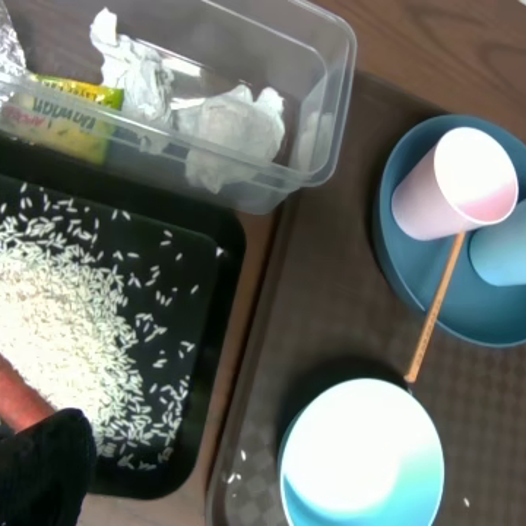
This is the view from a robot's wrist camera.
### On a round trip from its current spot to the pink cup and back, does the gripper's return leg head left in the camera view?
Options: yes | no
yes

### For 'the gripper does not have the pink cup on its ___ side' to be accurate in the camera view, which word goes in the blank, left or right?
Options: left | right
left

